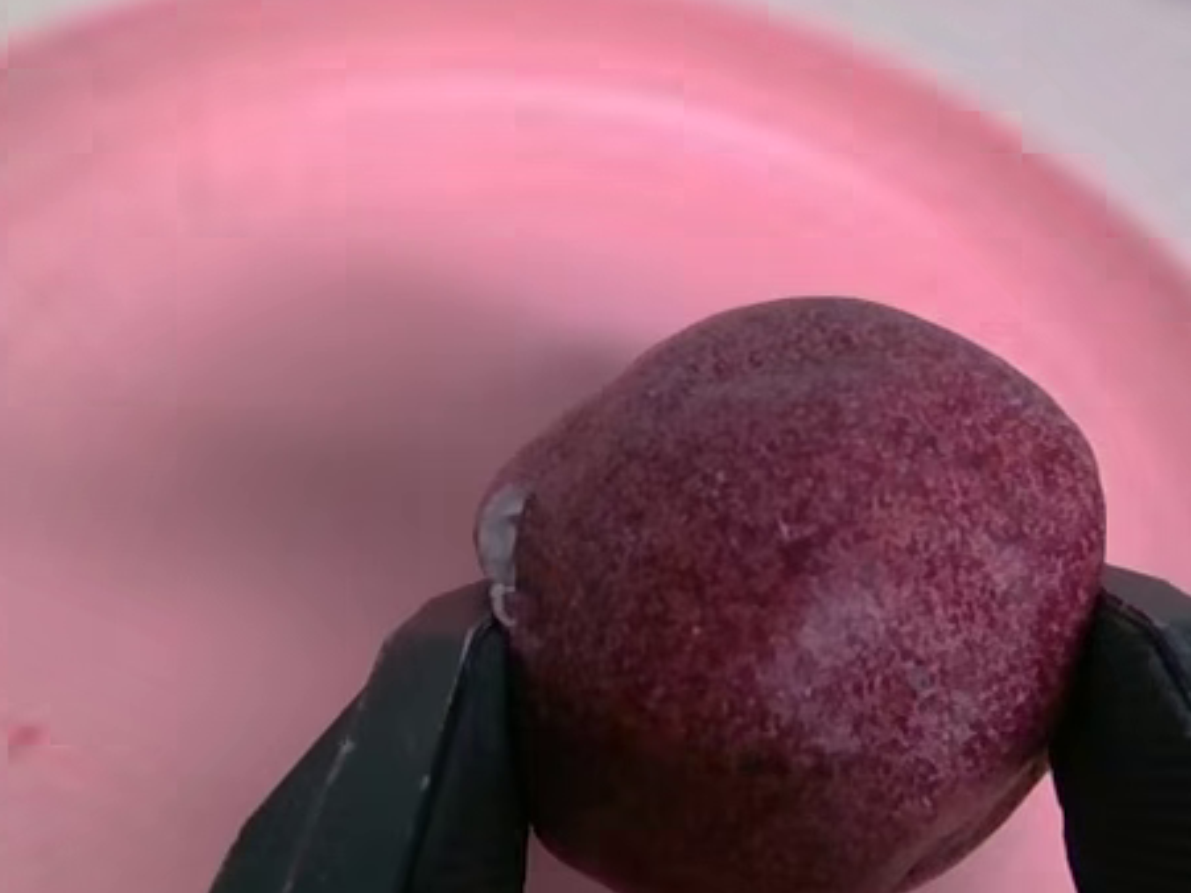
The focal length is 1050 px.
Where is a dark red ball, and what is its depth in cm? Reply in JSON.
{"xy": [793, 566], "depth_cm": 7.4}
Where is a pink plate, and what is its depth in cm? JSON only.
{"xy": [223, 276], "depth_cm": 14.3}
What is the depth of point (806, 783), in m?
0.073
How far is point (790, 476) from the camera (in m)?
0.076
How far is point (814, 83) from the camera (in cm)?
18.2
